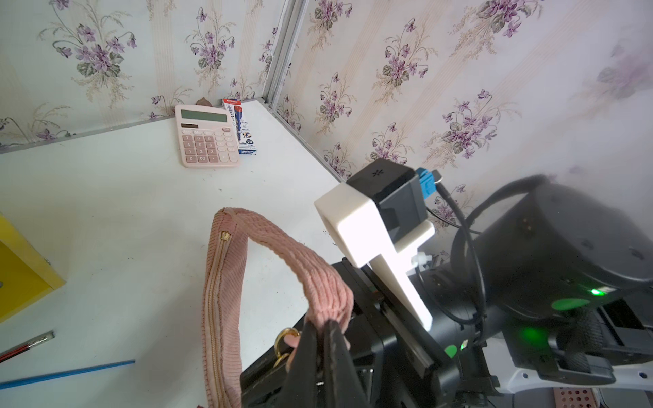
[INFO] the bag at (325, 310) alignment move from the tool axis: right by 0.0 inches; up by 0.4 inches
[INFO] the bag at (325, 310) camera depth: 3.6 inches
